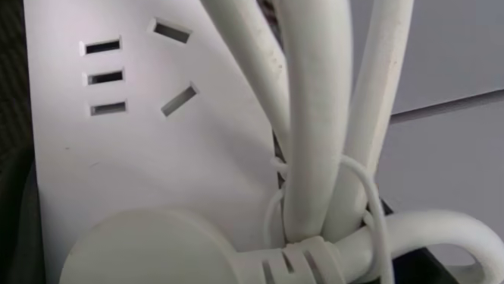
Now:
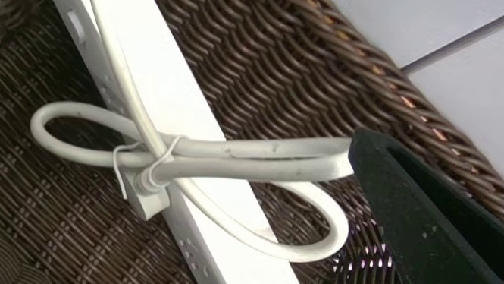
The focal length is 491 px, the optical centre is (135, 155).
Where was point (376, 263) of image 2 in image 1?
out of view
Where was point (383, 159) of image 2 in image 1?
on the gripper
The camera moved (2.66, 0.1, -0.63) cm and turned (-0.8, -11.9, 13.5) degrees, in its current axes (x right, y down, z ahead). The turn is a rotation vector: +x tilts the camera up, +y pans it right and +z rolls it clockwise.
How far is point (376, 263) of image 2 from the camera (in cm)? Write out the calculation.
Match in image 1: out of view, so can't triangulate
Estimated depth ≈ 26.8 cm
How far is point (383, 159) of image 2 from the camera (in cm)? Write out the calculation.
Match in image 1: it moves with the camera, so can't triangulate
Estimated depth ≈ 10.5 cm
